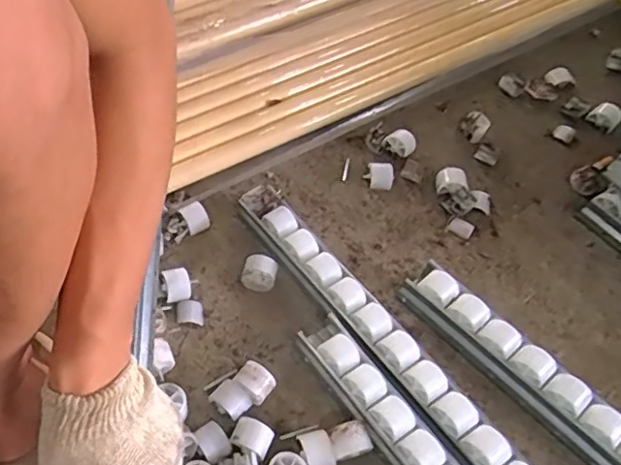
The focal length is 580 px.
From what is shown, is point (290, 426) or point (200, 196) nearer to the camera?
point (290, 426)

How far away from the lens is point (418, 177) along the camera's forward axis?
75.1 centimetres

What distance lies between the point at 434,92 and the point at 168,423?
0.615m

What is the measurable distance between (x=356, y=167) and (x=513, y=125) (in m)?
0.235

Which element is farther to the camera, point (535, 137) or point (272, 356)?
point (535, 137)

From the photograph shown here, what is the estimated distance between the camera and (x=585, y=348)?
648mm

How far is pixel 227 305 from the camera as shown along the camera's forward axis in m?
0.608

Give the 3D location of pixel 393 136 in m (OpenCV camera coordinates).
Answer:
(0.098, -0.120, 0.762)

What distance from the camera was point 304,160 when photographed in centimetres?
74.5

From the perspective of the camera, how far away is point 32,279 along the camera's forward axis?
0.904ft

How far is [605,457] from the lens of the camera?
1.842 feet

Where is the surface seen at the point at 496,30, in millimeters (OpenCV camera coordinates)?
(266, -300, 938)

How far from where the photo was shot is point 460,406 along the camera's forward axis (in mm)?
544

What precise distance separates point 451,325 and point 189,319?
264mm

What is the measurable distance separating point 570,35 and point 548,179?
28.5 cm

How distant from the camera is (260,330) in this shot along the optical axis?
0.598 m

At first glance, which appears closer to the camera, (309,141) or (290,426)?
(290,426)

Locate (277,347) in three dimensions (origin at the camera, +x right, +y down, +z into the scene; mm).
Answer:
(-35, 117, 591)

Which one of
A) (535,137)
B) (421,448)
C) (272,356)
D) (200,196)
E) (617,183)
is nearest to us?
(421,448)

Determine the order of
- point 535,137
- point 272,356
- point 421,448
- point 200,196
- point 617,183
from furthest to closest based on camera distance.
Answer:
1. point 535,137
2. point 617,183
3. point 200,196
4. point 272,356
5. point 421,448

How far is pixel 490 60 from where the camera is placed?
0.869 meters

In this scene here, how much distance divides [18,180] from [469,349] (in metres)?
0.504

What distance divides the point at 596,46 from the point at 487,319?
21.51 inches
